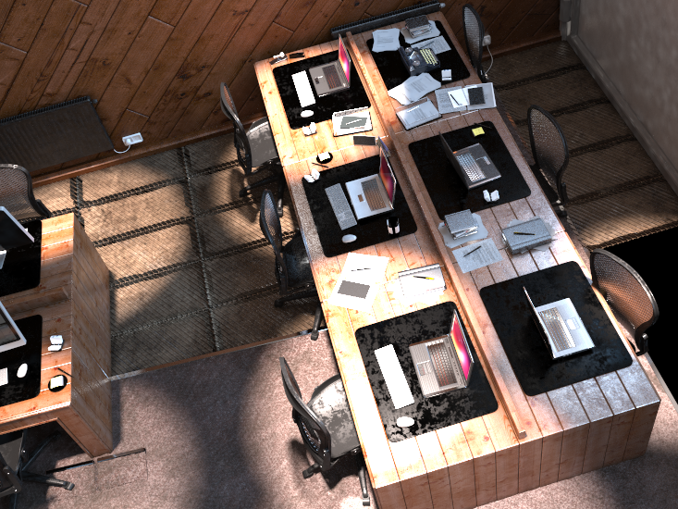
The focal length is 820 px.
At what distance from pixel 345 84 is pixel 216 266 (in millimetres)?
1852

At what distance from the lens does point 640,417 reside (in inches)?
189

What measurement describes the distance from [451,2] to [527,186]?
2.39 metres

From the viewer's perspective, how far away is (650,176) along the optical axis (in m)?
6.70

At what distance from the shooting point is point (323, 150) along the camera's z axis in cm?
643

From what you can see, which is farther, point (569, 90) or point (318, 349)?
point (569, 90)

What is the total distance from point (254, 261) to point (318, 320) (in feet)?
3.00

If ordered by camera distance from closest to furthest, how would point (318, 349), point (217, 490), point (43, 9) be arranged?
point (217, 490) < point (318, 349) < point (43, 9)

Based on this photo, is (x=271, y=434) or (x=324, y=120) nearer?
(x=271, y=434)

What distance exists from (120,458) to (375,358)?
6.74ft

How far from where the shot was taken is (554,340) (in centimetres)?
499

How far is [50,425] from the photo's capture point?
613cm

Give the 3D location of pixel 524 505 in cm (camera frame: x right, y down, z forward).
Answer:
(118, 159, 518)

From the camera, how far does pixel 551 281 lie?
532 cm

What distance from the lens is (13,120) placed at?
717 centimetres

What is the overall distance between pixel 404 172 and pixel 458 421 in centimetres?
207

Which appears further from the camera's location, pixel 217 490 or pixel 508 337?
pixel 217 490

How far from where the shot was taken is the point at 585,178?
6805 mm

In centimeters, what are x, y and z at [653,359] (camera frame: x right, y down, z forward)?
(220, 73, 569)

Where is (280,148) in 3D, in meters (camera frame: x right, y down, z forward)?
(-0.46, -0.84, 6.52)

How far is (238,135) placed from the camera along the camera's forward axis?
662 centimetres

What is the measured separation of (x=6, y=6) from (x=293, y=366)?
11.8 ft

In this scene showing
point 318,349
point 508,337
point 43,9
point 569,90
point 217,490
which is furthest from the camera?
point 569,90
